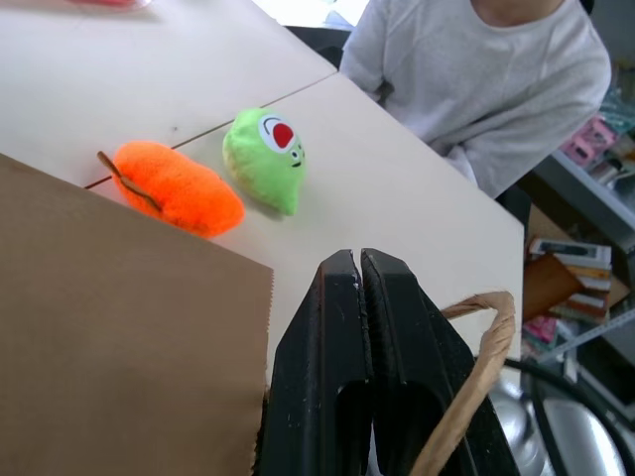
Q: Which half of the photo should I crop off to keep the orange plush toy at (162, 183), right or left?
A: Right.
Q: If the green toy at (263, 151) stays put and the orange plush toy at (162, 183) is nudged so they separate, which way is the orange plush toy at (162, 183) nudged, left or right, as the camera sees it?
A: Left.
